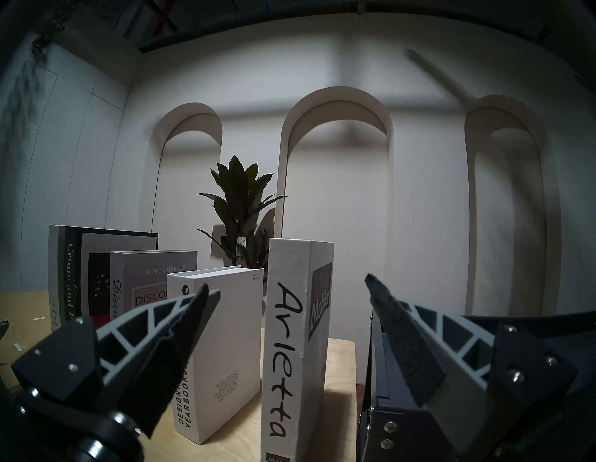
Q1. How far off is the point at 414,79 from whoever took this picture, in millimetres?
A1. 1463 mm

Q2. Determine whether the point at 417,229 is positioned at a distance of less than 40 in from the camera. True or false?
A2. False

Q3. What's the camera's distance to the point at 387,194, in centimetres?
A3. 163.2 cm

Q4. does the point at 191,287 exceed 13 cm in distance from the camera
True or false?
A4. True

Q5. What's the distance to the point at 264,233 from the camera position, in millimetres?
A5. 1561 mm

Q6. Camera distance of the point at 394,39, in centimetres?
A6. 151.1 cm

